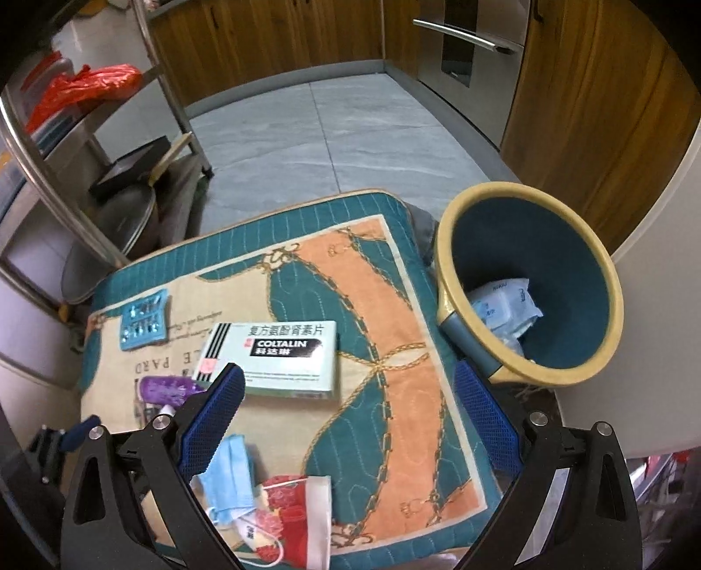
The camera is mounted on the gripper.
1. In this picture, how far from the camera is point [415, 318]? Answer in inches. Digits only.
9.9
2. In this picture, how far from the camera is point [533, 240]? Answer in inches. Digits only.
13.3
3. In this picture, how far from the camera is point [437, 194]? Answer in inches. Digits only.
25.8
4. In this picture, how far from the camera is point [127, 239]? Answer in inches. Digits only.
14.3
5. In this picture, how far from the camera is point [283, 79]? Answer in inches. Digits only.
43.9
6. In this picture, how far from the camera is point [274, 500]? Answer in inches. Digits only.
6.2
